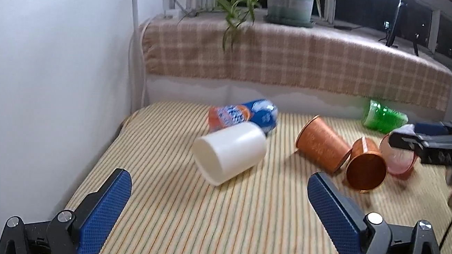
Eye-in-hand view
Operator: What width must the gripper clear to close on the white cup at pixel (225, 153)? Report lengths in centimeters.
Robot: Maybe 6.8 centimeters.
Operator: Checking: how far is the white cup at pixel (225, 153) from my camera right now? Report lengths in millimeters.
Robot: 276 millimeters from the camera.
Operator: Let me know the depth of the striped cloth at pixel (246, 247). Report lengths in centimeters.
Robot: 21.2 centimeters, roughly.
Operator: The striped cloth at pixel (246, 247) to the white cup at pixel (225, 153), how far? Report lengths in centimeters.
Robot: My estimate is 12.6 centimeters.
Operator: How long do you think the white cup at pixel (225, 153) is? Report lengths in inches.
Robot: 4.4 inches or so.
